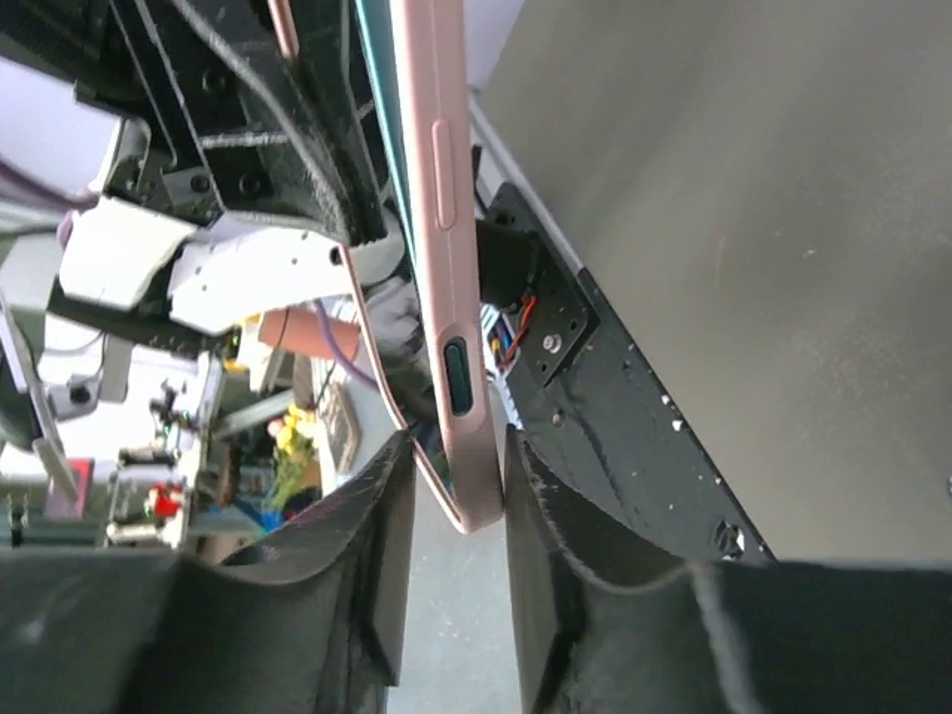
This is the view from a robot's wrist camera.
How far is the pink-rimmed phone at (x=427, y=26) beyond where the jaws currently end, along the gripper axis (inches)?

Something like 0.4 in.

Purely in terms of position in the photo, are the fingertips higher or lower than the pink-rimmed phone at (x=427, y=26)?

In the photo, the fingertips appear lower than the pink-rimmed phone at (x=427, y=26).

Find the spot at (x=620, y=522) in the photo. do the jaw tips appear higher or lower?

The jaw tips are higher in the photo.

